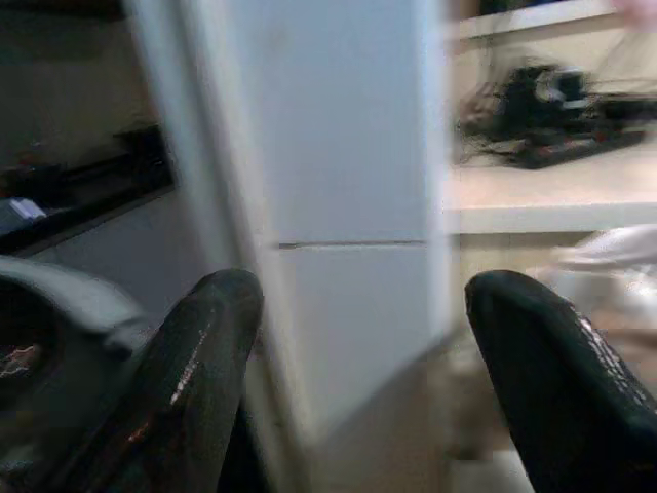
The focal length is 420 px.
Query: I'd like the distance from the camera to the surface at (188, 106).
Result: 29.3 cm
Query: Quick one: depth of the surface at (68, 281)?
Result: 29.7 cm
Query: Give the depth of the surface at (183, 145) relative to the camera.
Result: 30.1 cm
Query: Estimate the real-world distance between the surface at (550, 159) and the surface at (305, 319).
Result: 48.2 cm
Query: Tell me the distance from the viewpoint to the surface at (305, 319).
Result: 35.9 cm
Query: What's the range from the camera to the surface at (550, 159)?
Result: 62.1 cm
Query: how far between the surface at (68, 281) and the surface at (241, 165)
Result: 15.1 cm
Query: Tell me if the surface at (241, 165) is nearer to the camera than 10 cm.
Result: No
